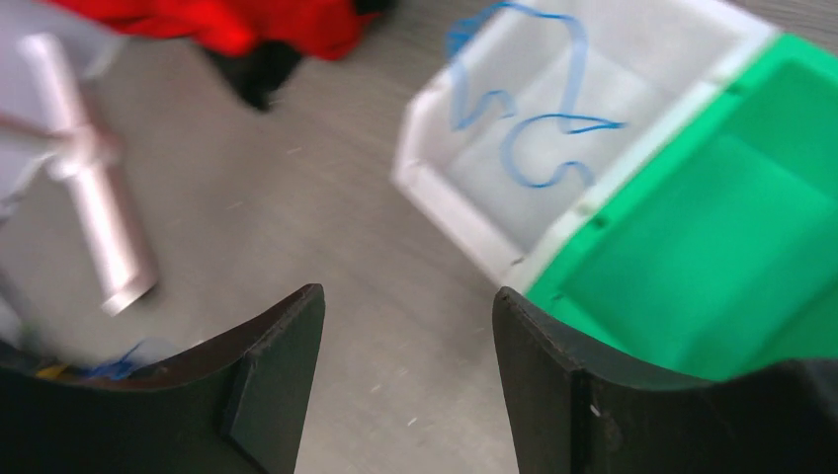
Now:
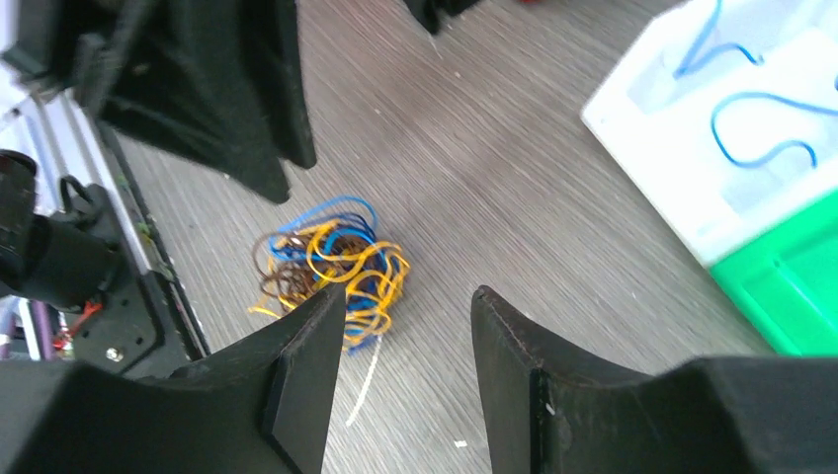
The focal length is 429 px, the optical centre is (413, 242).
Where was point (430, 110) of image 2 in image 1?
[278, 193]
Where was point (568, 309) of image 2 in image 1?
[431, 355]
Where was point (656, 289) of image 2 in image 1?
hidden
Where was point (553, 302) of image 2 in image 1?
[418, 352]
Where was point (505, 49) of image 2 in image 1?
[328, 114]
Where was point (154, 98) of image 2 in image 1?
moved
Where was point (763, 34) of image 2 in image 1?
[524, 64]
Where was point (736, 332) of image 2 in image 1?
hidden
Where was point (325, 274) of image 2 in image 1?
hidden
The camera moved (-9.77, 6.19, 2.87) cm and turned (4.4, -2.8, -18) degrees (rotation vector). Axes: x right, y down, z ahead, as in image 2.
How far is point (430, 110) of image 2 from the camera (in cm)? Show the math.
Same point in image 1: (278, 193)
Lens distortion: small
With the camera's turn undone = (278, 193) rotated by (-4.4, 2.8, 18) degrees = (318, 191)
Shift in x = 318 - 430 = -112 px
Pixels from centre = 318 - 413 = -95 px
Depth = (focal length · move right - pixels from centre · move ahead) / shift = (429 · (-9.77) - (-95) · 2.87) / (-112) = (-4191.33 - (-272.65)) / (-112) = -3918.68 / (-112) = 35.0 cm
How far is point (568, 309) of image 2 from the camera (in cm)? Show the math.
Same point in image 1: (431, 355)
Lens distortion: small
With the camera's turn undone = (431, 355) rotated by (-4.4, 2.8, 18) degrees = (410, 394)
Shift in x = 410 - 568 = -158 px
Pixels from centre = 410 - 413 = -3 px
Depth = (focal length · move right - pixels from centre · move ahead) / shift = (429 · (-9.77) - (-3) · 2.87) / (-158) = (-4191.33 - (-8.61)) / (-158) = -4182.72 / (-158) = 26.5 cm
